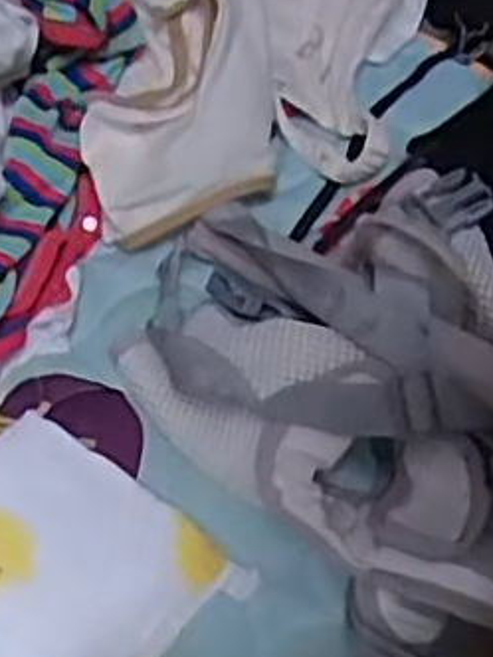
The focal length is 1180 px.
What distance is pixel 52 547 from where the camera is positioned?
0.524 m

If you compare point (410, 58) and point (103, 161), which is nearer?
point (103, 161)

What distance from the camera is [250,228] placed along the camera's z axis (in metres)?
0.612

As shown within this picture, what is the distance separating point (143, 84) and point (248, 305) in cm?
19.5

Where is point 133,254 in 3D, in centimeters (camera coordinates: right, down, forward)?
(-6.2, -4.0, 64.7)

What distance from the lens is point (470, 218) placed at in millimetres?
571

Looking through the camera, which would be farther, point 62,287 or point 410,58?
point 410,58

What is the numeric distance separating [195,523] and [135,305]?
0.141m

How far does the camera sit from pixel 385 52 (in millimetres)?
709

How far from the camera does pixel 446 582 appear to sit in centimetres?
50.0

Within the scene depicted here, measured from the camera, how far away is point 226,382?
531 millimetres

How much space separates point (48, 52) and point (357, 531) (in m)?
0.321

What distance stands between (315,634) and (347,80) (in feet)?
1.054

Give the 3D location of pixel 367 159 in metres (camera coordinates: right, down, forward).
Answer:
(0.065, -0.090, 0.643)

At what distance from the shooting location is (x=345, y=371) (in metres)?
0.533

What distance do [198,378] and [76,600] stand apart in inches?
4.48

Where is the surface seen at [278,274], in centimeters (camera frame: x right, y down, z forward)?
(1.5, -2.6, 58.4)

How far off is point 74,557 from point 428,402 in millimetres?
171

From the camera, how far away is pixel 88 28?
0.639 m

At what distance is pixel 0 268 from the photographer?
587 millimetres
